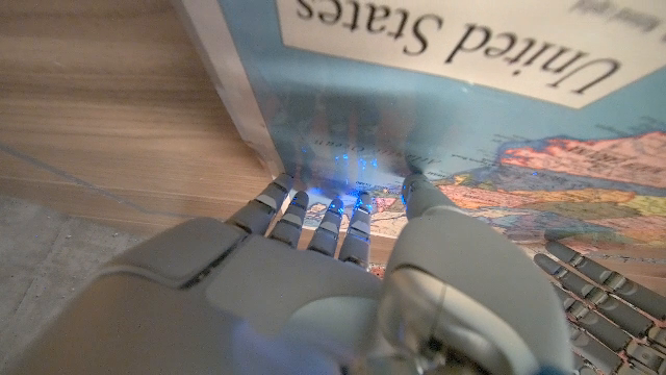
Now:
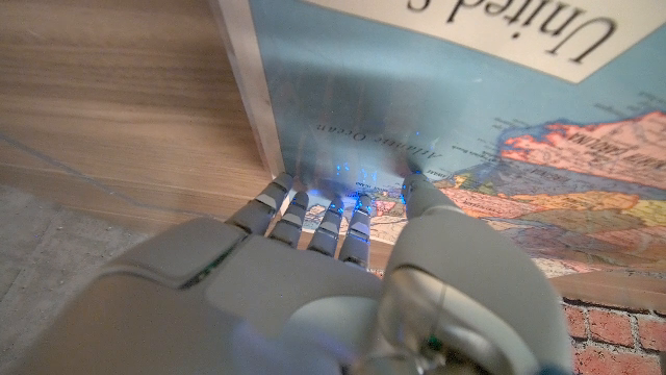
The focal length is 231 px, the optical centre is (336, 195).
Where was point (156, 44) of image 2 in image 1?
[175, 70]
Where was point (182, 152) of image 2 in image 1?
[193, 163]
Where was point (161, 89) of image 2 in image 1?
[176, 108]
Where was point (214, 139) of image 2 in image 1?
[225, 151]
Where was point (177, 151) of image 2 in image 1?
[188, 162]
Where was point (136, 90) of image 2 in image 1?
[152, 110]
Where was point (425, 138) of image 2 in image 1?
[423, 148]
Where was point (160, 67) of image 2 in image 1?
[177, 89]
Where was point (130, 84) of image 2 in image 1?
[147, 105]
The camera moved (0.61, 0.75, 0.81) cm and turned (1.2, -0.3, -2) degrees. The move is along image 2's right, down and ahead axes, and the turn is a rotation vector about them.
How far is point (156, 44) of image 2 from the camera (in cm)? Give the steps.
In image 1: (175, 70)
Lens distortion: small, but non-square pixels can throw off triangulation
Estimated depth ≈ 10.4 cm
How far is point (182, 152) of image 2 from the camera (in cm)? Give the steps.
In image 1: (193, 163)
Lens distortion: small
Without the rotation = (193, 163) rotated by (-1.2, 0.3, 2) degrees = (196, 163)
Shift in x = 196 − 182 = 14 px
Pixels from centre = 196 − 336 = -140 px
Depth = (focal length × move right − pixels from centre × move ahead) / shift = (231 × 0.61 − (-140) × 0.81) / 14 = (140.91 − (-113.4)) / 14 = 254.31 / 14 = 18.2 cm
